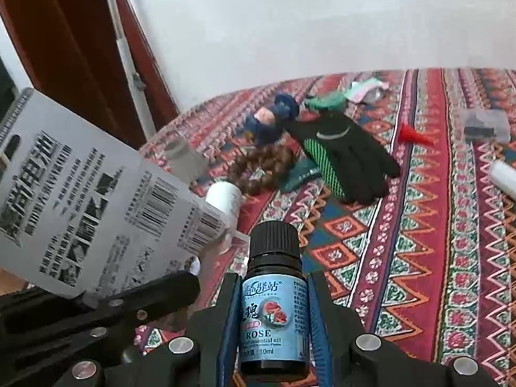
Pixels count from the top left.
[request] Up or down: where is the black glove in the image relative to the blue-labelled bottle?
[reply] Up.
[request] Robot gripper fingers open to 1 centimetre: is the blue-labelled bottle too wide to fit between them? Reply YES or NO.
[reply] YES.
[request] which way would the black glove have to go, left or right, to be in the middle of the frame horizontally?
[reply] Left.
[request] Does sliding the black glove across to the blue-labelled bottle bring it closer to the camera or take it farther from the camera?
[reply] Closer.
